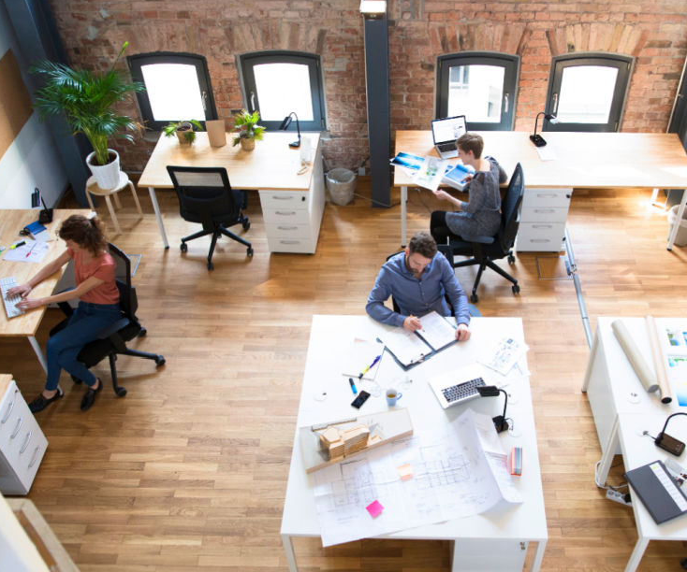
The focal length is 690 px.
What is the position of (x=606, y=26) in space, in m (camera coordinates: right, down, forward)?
(2.41, -2.38, 6.29)

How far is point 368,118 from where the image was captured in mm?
6586

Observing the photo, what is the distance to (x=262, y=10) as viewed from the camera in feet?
21.4

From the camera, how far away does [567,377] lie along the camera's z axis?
528cm

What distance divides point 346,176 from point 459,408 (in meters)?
3.61

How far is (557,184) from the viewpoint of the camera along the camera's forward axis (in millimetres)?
5856

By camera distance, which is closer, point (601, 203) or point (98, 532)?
point (98, 532)

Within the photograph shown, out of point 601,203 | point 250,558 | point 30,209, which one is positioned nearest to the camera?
point 250,558

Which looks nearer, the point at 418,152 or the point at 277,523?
the point at 277,523

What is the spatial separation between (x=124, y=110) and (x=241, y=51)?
4.90 feet

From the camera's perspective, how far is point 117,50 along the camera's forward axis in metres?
6.83

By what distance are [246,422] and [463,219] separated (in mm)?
2392

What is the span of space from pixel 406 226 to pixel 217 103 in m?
2.35

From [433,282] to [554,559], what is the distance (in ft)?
6.15

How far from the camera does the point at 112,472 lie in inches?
192

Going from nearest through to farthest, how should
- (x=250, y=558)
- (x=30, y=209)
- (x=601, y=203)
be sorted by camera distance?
(x=250, y=558) → (x=30, y=209) → (x=601, y=203)

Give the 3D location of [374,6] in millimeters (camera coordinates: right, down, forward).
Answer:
(268, -2388, 5879)

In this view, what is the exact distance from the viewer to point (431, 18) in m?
6.40

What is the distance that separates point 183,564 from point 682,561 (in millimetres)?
3013

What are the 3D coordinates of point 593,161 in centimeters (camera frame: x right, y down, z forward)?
(224, -112, 615)

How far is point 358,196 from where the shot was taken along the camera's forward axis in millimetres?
7276

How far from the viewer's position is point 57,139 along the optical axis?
684 centimetres

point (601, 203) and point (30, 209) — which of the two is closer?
point (30, 209)
